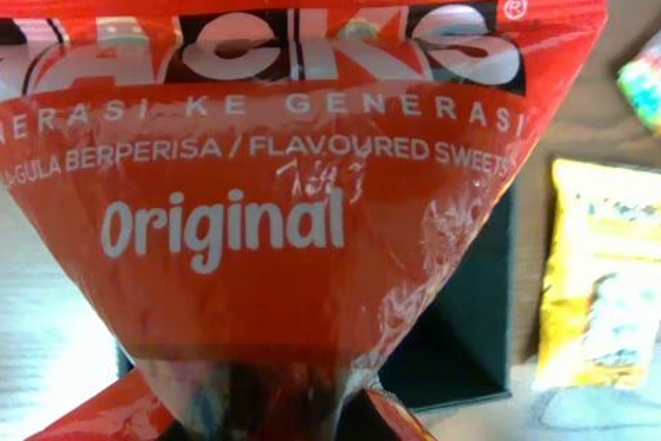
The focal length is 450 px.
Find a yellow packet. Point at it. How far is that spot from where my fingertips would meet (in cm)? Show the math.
Where the fingertips would meet: pixel (271, 351), depth ≈ 9.5 cm
Yellow packet: pixel (607, 262), depth ≈ 31.0 cm
Ahead = object depth - fingertip depth = 31.0 - 9.5 = 21.5 cm
Right of the fingertips ≈ 23.1 cm
Down from the fingertips ≈ 1.5 cm
Distance = sqrt(ahead^2 + right^2 + down^2) = sqrt(21.5^2 + 23.1^2 + 1.5^2) = 31.6 cm
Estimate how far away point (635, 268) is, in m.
0.320
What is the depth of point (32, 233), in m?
0.232
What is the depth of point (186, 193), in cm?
6.9
